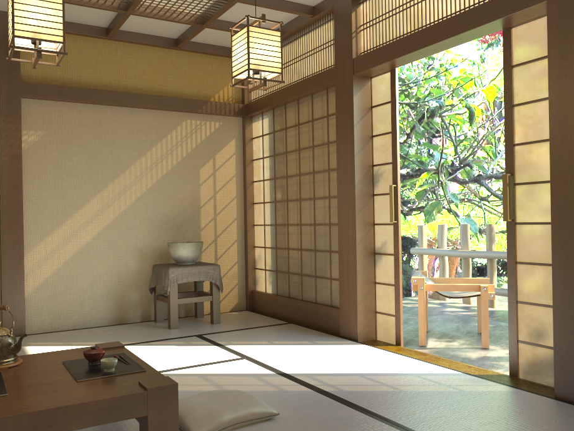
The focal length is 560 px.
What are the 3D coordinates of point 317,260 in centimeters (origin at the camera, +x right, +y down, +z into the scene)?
(29, 43, 529)

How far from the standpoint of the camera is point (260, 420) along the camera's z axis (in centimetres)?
281

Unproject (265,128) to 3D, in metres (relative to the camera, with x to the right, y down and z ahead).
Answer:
(-0.23, -0.96, 6.16)

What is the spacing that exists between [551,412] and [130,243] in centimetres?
426

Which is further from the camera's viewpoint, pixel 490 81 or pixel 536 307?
pixel 490 81

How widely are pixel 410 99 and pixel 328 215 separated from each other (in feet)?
20.1

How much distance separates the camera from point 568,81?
2.99m

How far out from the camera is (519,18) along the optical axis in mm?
3365

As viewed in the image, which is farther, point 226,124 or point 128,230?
point 226,124

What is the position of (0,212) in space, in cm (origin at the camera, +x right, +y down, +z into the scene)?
(-261, -3, 512)

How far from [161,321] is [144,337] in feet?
2.51

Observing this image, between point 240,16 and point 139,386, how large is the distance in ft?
13.2

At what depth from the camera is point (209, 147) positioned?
6.25 m

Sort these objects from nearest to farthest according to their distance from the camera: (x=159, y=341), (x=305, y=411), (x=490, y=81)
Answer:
(x=305, y=411), (x=159, y=341), (x=490, y=81)

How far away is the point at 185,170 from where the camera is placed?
20.0 feet

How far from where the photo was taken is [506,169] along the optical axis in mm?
3560

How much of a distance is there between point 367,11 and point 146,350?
3.30 m

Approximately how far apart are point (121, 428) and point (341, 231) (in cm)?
257

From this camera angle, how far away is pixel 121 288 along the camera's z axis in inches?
225

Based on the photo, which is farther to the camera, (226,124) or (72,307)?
(226,124)

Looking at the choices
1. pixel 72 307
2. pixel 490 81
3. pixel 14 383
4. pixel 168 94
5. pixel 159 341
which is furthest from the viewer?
pixel 490 81

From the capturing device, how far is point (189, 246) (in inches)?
216

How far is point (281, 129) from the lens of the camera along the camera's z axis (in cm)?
585
